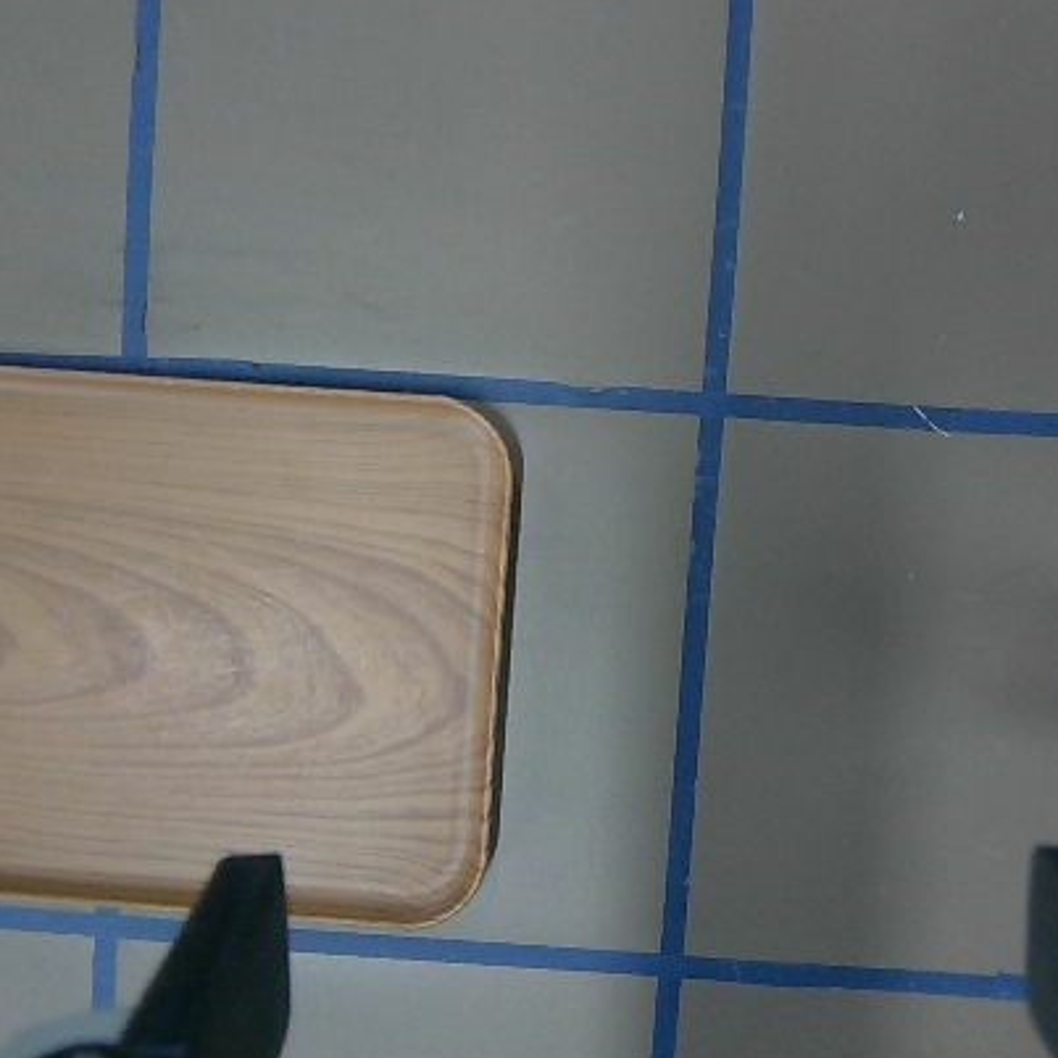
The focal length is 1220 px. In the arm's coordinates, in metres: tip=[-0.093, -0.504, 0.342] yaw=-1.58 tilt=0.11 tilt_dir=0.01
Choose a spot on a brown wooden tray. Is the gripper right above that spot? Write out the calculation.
Brown wooden tray: pixel (106, 630)
Where the gripper would land: (594, 574)
Gap right in the image ≈ -0.207 m
Gap up in the image ≈ -0.020 m
Image right, in the arm's axes = (cos(yaw), sin(yaw)) = (cos(-1.58), sin(-1.58)) = (-0.009, -1.000)
Image up, in the arm's axes = (-sin(yaw), cos(yaw)) = (1.000, -0.009)
Move = gap right · image right + gap up · image up = -0.207 · (-0.009, -1.000) + (-0.020) · (1.000, -0.009) = (-0.018, 0.207) m
New position = tip + move = (-0.093, -0.504) + (-0.018, 0.207) = (-0.111, -0.297) m
Length of the move = √((-0.018)² + 0.207²) = 0.208 m
Lined up (within 0.02 m)? 0.208 ≥ 0.02, so no
